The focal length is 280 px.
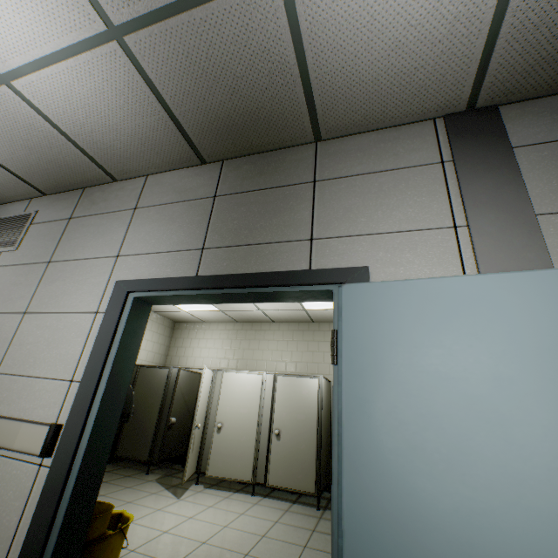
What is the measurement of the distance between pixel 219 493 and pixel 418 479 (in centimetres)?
472

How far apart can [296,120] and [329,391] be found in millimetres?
5158

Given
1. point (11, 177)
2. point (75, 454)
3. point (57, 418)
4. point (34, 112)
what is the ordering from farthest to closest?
point (11, 177)
point (34, 112)
point (57, 418)
point (75, 454)

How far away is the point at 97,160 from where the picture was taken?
253 centimetres

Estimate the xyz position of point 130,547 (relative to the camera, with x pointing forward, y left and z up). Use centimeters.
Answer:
(277, 148, -267)

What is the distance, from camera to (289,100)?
1.88 m

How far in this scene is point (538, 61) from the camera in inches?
61.1

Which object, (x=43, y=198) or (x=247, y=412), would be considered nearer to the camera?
(x=43, y=198)

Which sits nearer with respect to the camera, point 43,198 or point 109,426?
point 109,426

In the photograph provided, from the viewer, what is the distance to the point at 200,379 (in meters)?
7.01

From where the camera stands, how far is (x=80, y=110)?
2078mm

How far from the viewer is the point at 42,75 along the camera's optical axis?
187cm

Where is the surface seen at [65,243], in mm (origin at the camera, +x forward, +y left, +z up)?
(2609, 1994, 330)

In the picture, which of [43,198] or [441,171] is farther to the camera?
[43,198]

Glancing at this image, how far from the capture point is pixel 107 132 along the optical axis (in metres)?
2.23

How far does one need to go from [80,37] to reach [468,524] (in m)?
2.99

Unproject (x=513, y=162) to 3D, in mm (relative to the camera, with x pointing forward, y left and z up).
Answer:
(1584, -1329, 661)

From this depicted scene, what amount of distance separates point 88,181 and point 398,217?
292 cm

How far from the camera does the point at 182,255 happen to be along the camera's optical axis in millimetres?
2096

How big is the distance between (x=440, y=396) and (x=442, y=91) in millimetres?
1789

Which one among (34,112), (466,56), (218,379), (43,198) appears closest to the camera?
(466,56)

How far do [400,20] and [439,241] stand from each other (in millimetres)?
1167

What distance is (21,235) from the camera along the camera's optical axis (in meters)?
2.87
